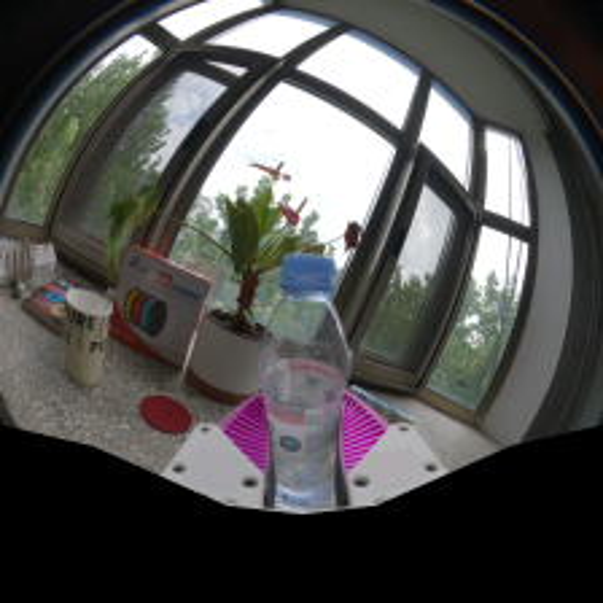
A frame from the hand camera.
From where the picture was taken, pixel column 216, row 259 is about 77.2 centimetres away.
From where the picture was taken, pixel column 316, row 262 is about 10.4 centimetres away.
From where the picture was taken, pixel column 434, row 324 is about 104.3 centimetres away.
